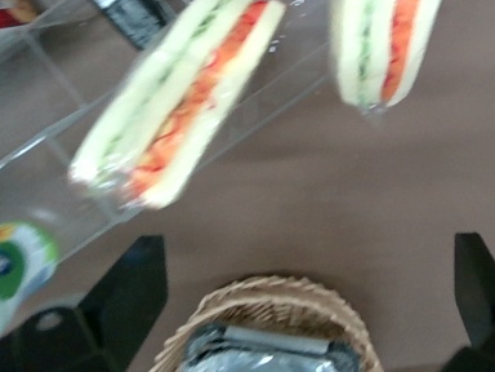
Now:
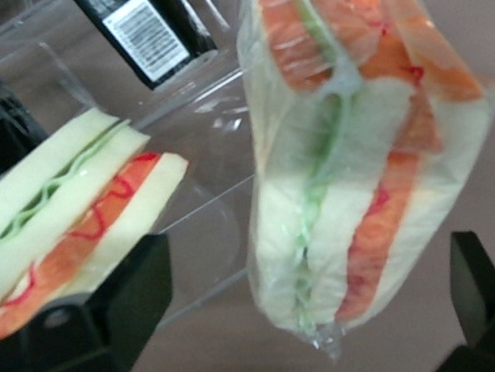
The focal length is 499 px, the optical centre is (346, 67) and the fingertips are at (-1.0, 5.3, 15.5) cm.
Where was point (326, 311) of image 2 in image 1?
[377, 79]
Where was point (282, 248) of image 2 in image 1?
[358, 20]
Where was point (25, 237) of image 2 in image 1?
[205, 37]
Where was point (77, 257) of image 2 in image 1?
[237, 47]
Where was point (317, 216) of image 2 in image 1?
out of view
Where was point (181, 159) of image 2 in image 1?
[281, 3]
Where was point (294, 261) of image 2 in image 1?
[364, 29]
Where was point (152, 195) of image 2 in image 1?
[268, 21]
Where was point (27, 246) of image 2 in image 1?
[208, 41]
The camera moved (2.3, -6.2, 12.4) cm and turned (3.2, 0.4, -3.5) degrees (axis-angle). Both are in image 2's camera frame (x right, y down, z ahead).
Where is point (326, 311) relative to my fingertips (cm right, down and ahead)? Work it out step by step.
Same point in image 1: (377, 79)
Lens distortion: small
Without the rotation = (377, 79) rotated by (-3.2, -0.4, 3.5) degrees = (372, 109)
Disparity in y = 109 − 311 = -202 px
Pixels from centre = 109 − 67 = 42 px
Depth = (focal length × move down − pixels from centre × move ahead) / disparity = (499 × (-6.2) − 42 × 12.4) / (-202) = (-3093.8 − 520.8) / (-202) = -3614.6 / (-202) = 17.9 cm
Right of the camera = (x − centre x) × depth / focal length = (326 − 346) × 17.9 / 499 = -0.7 cm
Down from the camera = (y − centre y) × depth / focal length = (311 − 67) × 17.9 / 499 = 8.8 cm
Offset = (right, down, depth) − fingertips = (-0.7, 8.8, 17.9) − (-1.0, 5.3, 15.5) = (0.3, 3.5, 2.4) cm
Would the fingertips close on that exact spot? no
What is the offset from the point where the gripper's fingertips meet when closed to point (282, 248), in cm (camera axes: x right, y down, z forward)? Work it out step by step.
Same point in image 1: (358, 20)
Lens distortion: small
Without the rotation = (358, 20) rotated by (-3.2, -0.4, 3.5) degrees = (356, 49)
Disparity in y = 49 − 248 = -199 px
Pixels from centre = 49 − 67 = -18 px
Depth = (focal length × move down − pixels from centre × move ahead) / disparity = (499 × (-6.2) − (-18) × 12.4) / (-199) = (-3093.8 − (-223.2)) / (-199) = -2870.6 / (-199) = 14.4 cm
Right of the camera = (x − centre x) × depth / focal length = (282 − 346) × 14.4 / 499 = -1.8 cm
Down from the camera = (y − centre y) × depth / focal length = (248 − 67) × 14.4 / 499 = 5.2 cm
Offset = (right, down, depth) − fingertips = (-1.8, 5.2, 14.4) − (-1.0, 5.3, 15.5) = (-0.8, -0.1, -1.1) cm
Would the fingertips close on that exact spot? yes
